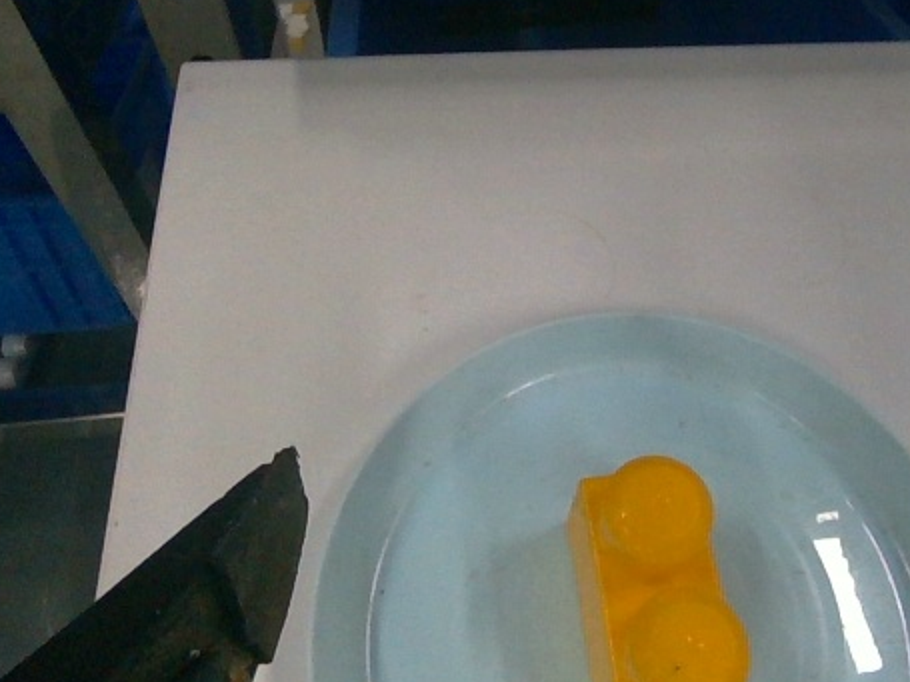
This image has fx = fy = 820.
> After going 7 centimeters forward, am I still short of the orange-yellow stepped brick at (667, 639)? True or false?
False.
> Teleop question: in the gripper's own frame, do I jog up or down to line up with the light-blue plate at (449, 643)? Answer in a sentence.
For pointing at the light-blue plate at (449, 643), the required vertical shift in the gripper's frame is down.
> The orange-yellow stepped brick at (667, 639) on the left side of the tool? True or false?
False.
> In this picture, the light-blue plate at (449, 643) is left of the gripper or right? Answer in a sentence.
The side of the gripper that the light-blue plate at (449, 643) is on is the left.
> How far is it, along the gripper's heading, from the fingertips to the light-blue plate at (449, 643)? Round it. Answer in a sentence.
Only counting the approach direction, the light-blue plate at (449, 643) is forward of the fingertip plane by 7 centimeters.
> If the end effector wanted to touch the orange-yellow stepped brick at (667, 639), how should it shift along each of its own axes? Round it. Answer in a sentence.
The TCP reaches the orange-yellow stepped brick at (667, 639) after a tool-frame translation of 1 centimeter to the right, 7 centimeters down and 4 centimeters forward.
